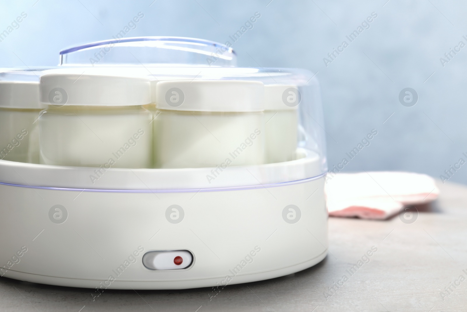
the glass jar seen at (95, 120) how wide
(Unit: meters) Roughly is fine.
about 0.07 m
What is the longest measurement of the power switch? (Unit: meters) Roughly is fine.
about 0.03 m
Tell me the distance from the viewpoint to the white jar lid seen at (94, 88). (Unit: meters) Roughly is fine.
about 0.38 m
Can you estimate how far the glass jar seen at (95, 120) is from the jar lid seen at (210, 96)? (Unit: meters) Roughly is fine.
about 0.07 m
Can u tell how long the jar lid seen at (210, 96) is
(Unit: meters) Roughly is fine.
about 0.06 m
